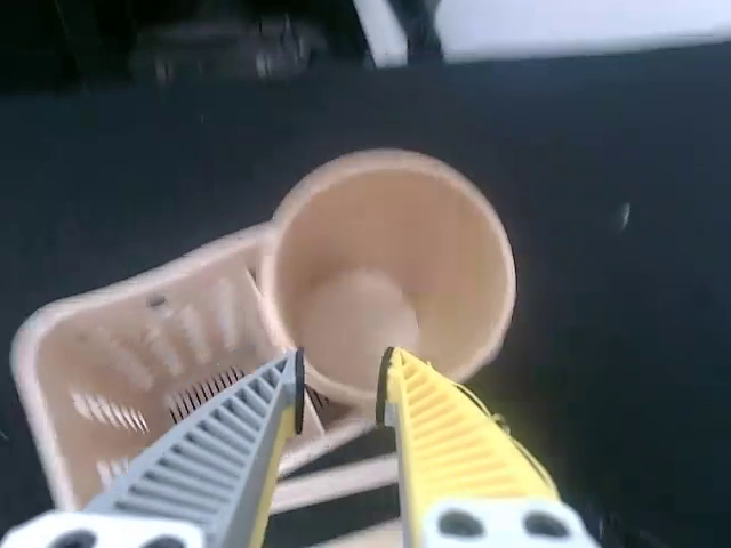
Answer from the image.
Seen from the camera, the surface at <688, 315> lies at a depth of 38cm.
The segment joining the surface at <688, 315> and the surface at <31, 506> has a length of 44cm.
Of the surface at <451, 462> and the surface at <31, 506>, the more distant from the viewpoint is the surface at <31, 506>.
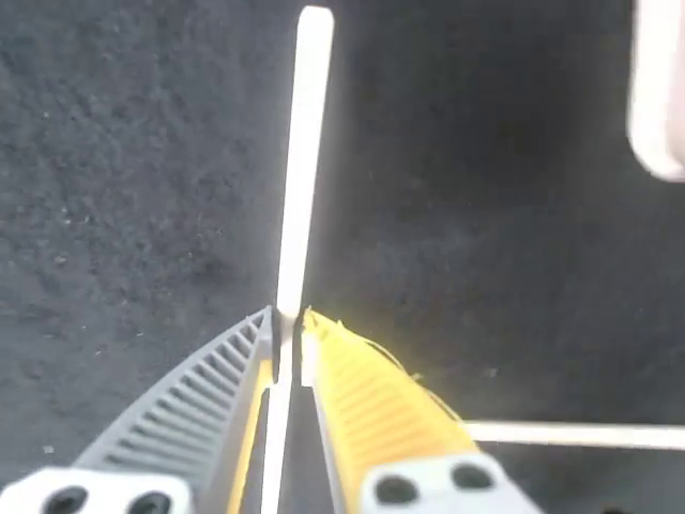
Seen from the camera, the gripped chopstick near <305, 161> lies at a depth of 12cm.
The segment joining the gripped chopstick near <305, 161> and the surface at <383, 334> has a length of 6cm.
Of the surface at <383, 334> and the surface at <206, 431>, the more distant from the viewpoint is the surface at <383, 334>.
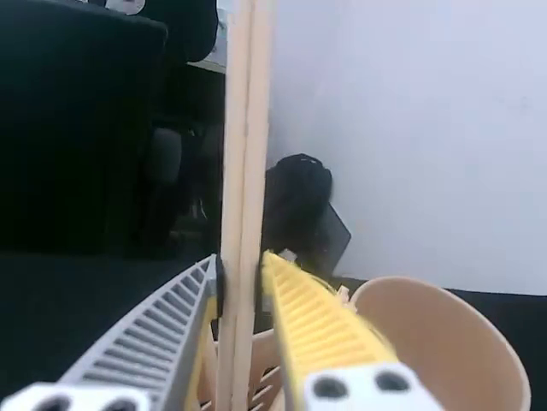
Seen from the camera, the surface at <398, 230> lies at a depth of 92cm.
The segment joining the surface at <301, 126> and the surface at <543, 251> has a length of 79cm.
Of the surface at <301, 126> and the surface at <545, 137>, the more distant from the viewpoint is the surface at <301, 126>.
